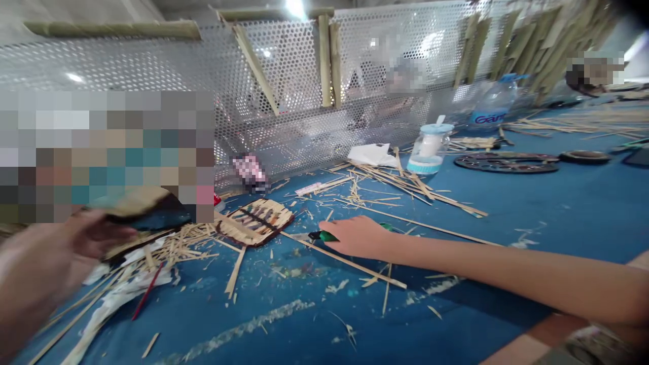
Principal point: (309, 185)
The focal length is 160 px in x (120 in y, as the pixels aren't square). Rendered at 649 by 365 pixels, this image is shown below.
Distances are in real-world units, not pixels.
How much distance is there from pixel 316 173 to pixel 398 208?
314 mm

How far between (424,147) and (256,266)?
53.7cm

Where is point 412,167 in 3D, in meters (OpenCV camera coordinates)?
(0.317, -0.072, 0.496)

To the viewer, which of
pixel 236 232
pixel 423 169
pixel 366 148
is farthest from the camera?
pixel 366 148

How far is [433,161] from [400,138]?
0.304 meters

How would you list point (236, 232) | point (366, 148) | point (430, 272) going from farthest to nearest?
1. point (366, 148)
2. point (236, 232)
3. point (430, 272)

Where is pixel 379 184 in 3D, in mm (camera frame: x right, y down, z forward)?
(198, 0, 456)

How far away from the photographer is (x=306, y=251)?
0.303m

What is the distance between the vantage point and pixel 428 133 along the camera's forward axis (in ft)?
1.303

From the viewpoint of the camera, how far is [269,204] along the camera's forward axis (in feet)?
1.497

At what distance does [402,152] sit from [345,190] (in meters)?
0.367

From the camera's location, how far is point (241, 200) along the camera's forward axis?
1.665 feet

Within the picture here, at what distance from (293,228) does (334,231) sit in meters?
0.117

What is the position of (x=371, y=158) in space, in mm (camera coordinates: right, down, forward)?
(211, -116, 551)

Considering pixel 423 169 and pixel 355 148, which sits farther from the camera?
pixel 355 148

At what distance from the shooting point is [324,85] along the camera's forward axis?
431 mm

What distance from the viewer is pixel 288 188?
0.528m

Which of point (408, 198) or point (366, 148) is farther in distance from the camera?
point (366, 148)

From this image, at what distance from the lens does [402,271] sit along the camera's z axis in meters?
0.242

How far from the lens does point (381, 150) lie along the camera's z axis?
544mm

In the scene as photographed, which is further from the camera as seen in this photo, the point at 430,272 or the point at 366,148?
the point at 366,148

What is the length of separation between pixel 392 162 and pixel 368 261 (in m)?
0.417

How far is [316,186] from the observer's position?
19.39 inches
